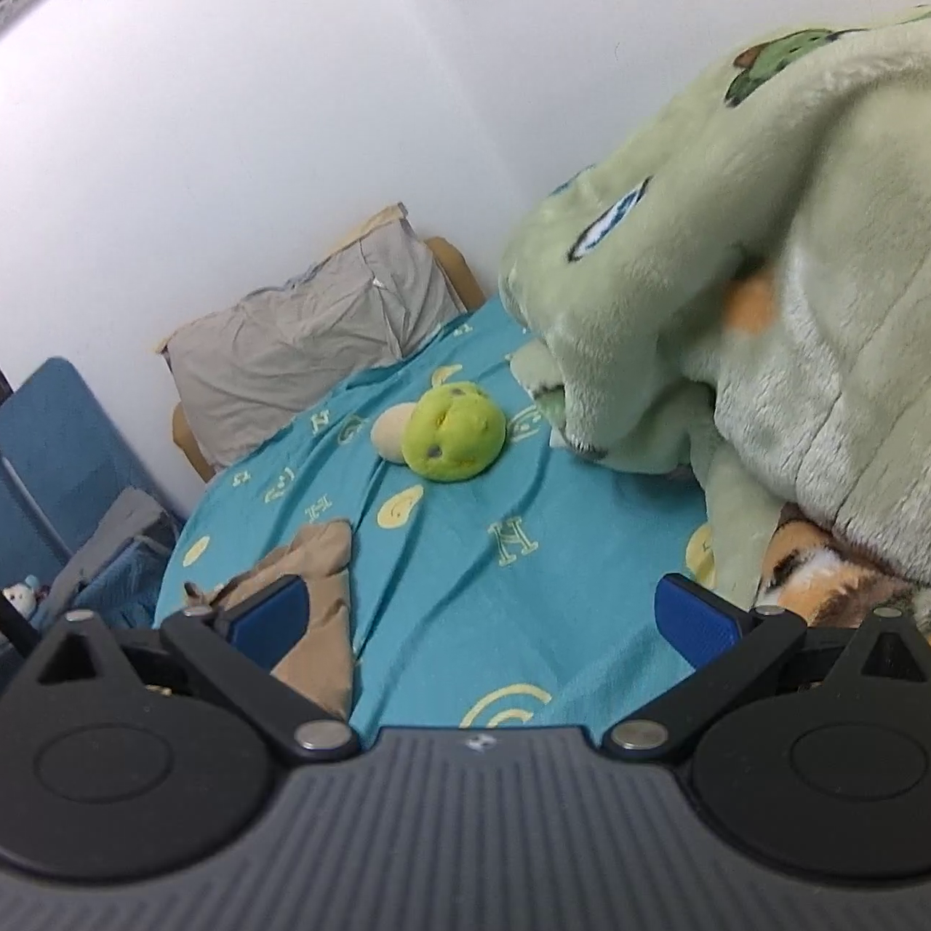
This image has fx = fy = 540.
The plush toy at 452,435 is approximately 110mm in width.
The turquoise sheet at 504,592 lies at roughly 446mm from the camera.
